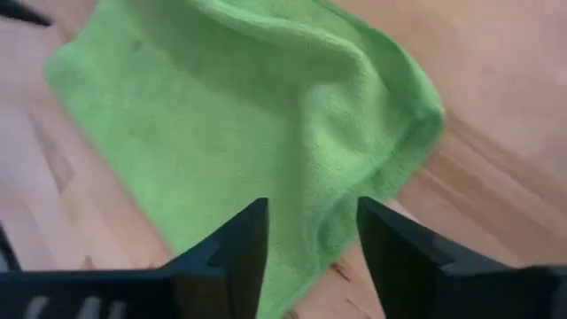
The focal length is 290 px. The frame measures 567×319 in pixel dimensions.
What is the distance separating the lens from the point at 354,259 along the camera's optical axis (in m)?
0.164

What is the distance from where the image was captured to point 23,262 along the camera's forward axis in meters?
0.301

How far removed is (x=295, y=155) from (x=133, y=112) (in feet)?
0.523

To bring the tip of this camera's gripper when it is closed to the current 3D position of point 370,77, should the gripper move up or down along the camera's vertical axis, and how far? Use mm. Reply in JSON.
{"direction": "up", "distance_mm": 63}

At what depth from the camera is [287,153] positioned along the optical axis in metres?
0.177

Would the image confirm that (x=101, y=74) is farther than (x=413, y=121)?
Yes

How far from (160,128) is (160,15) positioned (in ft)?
0.315

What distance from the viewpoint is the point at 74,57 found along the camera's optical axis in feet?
0.931

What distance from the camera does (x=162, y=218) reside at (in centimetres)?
22.5

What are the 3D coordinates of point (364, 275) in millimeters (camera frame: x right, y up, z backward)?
(43, -64, -161)

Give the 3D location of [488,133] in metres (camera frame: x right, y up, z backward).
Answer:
(0.100, 0.014, -0.142)

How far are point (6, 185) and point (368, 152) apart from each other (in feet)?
1.323

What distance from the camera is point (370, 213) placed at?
91mm

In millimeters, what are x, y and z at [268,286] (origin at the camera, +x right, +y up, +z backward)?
(-12, -77, -176)

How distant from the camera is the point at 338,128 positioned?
156mm

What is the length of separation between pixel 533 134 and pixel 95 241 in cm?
32.6

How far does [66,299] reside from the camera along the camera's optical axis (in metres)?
0.036

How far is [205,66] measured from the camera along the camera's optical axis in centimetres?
20.8

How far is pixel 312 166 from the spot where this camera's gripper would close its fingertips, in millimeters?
49

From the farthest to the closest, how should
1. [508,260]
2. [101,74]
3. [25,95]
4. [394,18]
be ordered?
1. [25,95]
2. [101,74]
3. [394,18]
4. [508,260]

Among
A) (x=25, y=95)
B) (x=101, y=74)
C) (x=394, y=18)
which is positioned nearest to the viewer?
(x=394, y=18)

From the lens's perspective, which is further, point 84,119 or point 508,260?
point 84,119

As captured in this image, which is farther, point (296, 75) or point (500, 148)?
point (296, 75)

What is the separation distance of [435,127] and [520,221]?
5.9 cm

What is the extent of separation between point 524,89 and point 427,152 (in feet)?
0.170

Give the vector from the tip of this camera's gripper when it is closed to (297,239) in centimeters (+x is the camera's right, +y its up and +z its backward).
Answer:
(-0.5, -2.8, -6.2)

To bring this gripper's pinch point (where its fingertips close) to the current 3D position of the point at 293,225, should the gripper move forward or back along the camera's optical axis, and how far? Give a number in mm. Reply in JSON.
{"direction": "forward", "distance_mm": 64}
